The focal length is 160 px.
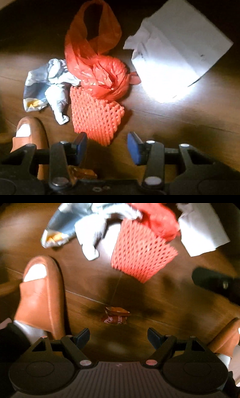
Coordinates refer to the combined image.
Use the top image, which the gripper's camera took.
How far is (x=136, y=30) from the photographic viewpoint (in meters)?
0.24

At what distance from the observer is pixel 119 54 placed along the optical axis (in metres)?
0.26

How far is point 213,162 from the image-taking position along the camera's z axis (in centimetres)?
6.9

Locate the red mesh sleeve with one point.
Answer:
(96,118)

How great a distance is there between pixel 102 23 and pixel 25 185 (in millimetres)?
258

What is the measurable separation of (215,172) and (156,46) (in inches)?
8.10

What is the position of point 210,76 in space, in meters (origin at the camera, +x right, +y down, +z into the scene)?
(0.133, -0.030, 0.203)

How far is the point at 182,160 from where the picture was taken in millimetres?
74

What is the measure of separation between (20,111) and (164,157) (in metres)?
0.43

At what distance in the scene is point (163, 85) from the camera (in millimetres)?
231

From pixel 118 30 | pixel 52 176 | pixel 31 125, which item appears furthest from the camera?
pixel 31 125

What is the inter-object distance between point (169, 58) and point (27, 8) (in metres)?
0.44

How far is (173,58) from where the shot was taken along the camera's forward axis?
22.3cm

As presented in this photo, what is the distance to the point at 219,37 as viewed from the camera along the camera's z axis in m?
0.19

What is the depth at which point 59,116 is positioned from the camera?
0.947ft

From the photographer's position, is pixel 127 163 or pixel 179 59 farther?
pixel 127 163

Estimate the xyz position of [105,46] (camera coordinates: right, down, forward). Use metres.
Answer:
(-0.022, -0.082, 0.242)

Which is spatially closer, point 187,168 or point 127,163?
point 187,168
